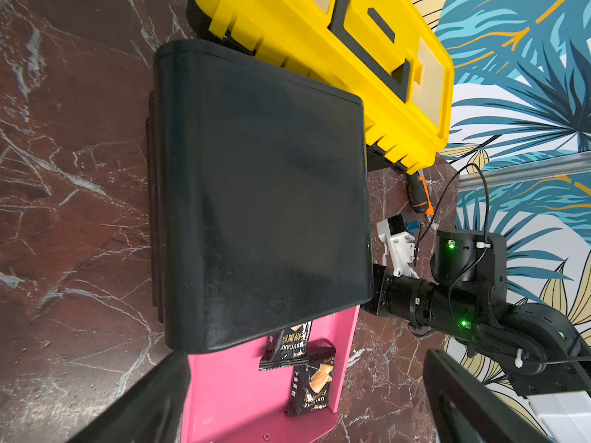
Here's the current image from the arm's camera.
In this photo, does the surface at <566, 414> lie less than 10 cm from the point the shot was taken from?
No
